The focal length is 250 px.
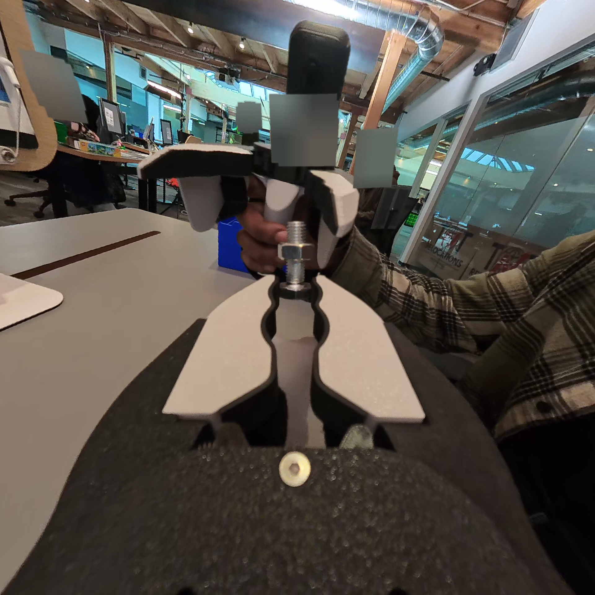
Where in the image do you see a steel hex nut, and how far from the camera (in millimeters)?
[295, 251], 116 millimeters

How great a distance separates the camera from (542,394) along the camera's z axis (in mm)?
273

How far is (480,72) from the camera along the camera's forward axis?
3.138 meters

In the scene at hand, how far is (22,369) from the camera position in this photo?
0.219 metres

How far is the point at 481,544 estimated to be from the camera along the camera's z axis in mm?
41

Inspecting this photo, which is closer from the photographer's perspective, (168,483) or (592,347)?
(168,483)

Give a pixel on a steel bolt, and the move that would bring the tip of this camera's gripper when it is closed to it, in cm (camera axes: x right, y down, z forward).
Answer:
(295, 272), offset (0.0, -0.3, -2.0)

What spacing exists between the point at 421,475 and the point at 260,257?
0.200 meters

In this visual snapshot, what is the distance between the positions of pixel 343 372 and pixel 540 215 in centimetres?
393.4

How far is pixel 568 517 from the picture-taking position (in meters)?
0.228

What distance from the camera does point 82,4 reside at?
4.987m

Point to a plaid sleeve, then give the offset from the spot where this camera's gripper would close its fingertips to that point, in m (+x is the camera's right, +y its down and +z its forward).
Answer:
(467,309), offset (0.254, 0.027, 0.229)

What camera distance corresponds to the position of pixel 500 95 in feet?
9.883

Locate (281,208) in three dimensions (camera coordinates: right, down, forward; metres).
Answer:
(-0.014, -0.075, 0.209)

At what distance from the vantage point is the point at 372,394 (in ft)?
0.225

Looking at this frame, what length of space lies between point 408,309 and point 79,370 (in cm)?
40.3

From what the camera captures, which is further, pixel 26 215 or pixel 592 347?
pixel 26 215

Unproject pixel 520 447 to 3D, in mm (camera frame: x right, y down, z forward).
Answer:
(260, 174, 290)

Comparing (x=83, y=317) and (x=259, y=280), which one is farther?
(x=83, y=317)

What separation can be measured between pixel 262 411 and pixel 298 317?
34.7 cm
